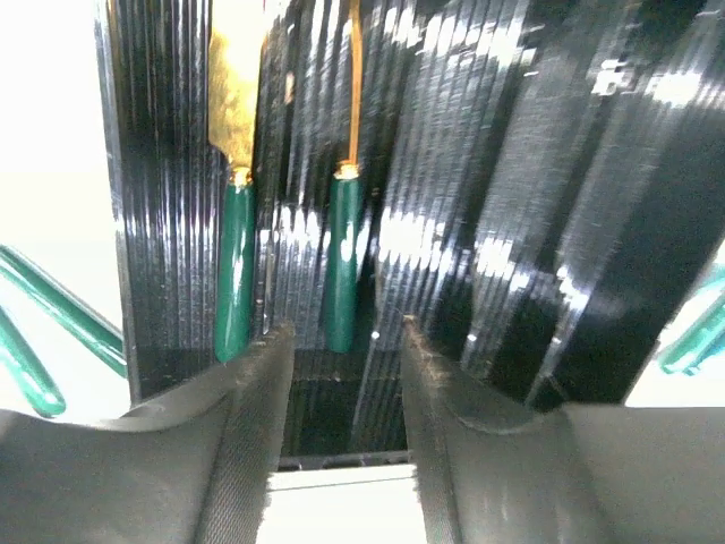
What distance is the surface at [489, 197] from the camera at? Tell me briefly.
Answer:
19.0 centimetres or so.
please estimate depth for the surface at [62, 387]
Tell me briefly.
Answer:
Estimated at 19.8 centimetres.
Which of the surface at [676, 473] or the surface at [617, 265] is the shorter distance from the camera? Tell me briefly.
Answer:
The surface at [676, 473] is closer to the camera.
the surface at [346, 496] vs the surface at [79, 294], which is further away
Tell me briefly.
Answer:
It would be the surface at [346, 496].
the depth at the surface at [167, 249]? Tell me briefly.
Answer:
Maybe 17.3 centimetres.
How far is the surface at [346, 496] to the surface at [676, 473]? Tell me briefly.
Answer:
29.2 centimetres
